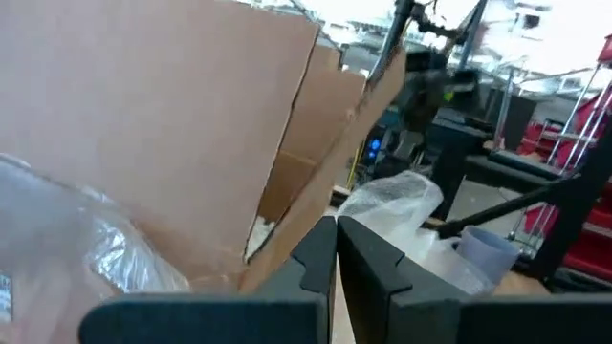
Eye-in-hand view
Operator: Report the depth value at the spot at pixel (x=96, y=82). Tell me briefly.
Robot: It's about 183 millimeters away.
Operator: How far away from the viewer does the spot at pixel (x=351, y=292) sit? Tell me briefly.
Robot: That's 85 millimeters.
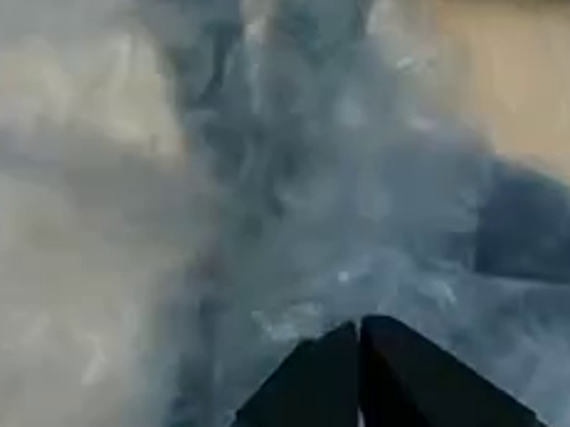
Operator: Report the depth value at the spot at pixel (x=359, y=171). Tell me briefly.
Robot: It's about 129 millimeters away.
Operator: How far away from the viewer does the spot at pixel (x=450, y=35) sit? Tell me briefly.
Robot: That's 375 millimeters.
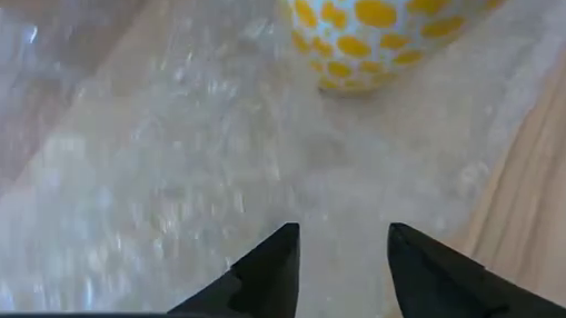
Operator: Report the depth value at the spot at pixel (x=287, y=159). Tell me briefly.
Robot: It's about 163 millimeters away.
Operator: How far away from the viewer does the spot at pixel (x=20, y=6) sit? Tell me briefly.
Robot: That's 160 millimeters.
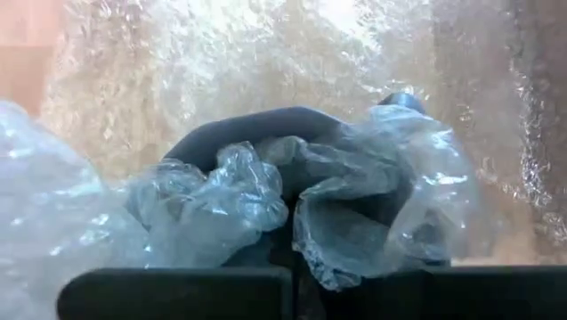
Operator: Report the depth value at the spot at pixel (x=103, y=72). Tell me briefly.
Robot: It's about 157 millimeters away.
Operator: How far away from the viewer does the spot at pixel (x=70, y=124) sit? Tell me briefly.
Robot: That's 153 millimeters.
